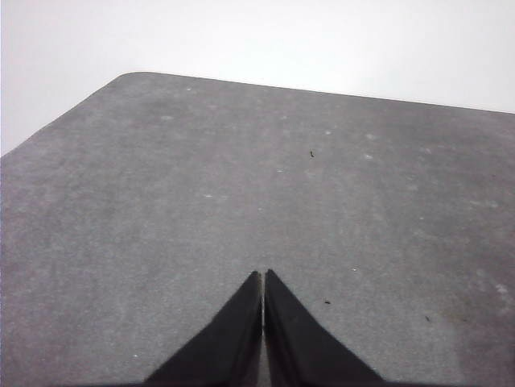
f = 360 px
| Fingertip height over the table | 118 mm |
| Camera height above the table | 209 mm |
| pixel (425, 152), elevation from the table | 0 mm |
